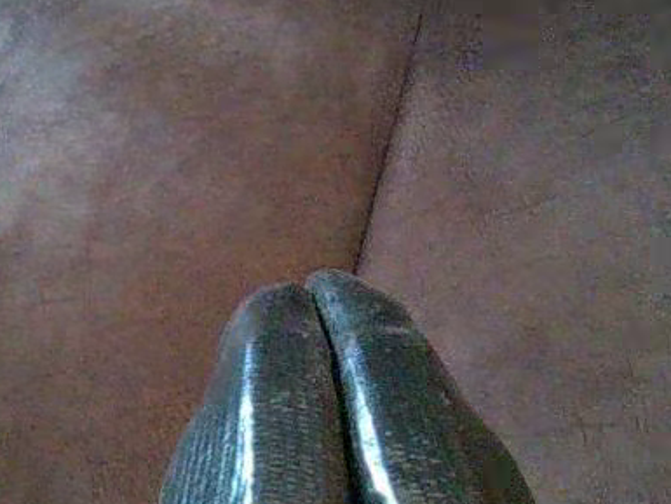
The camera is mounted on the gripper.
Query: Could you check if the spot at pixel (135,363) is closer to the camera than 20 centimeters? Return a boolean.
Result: false
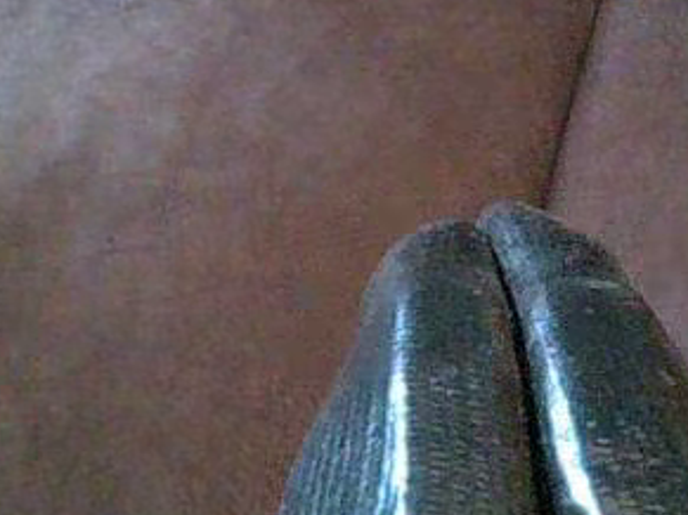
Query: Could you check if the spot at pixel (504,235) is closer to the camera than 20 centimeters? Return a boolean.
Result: true
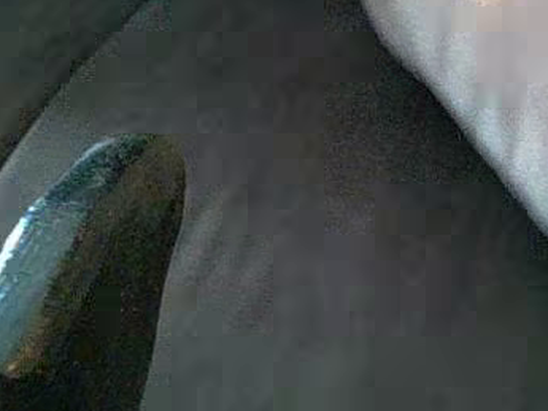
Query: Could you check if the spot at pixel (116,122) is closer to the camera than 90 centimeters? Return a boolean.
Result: true
